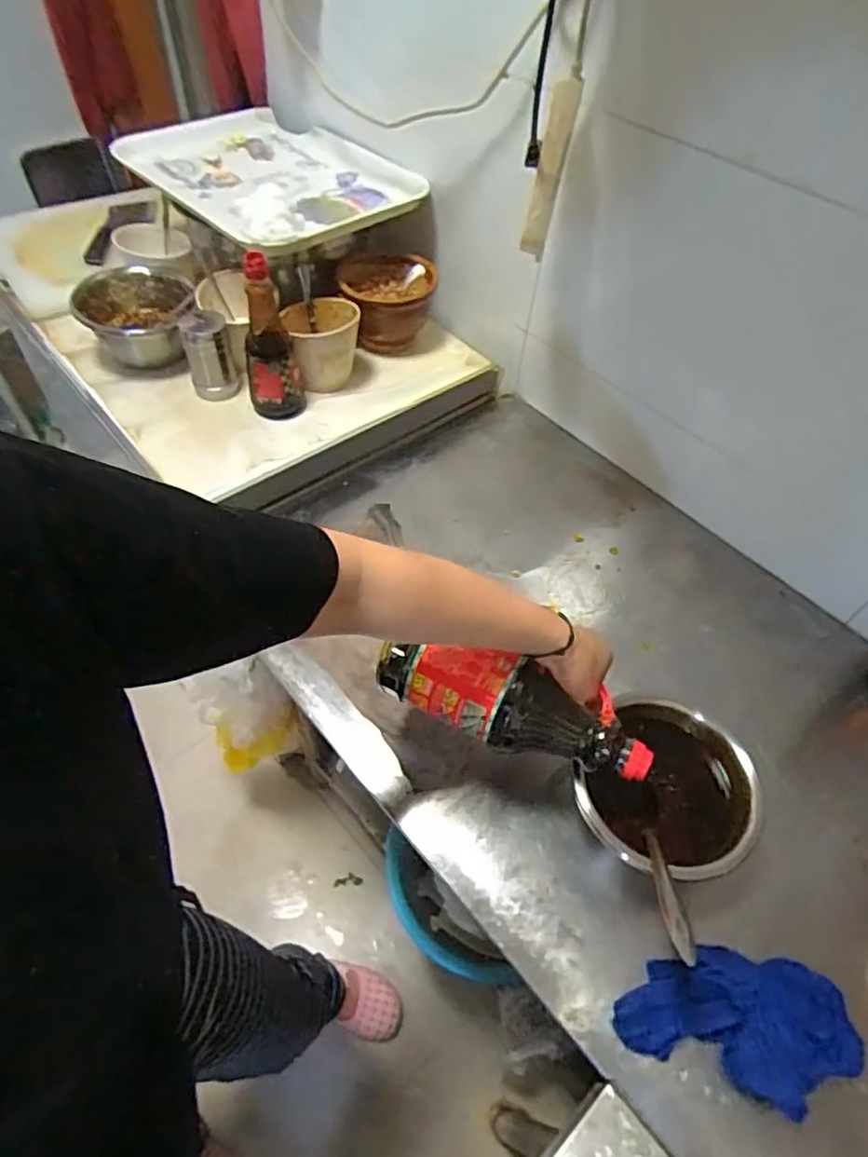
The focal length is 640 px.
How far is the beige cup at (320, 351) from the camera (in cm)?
93.5
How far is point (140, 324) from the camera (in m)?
0.904
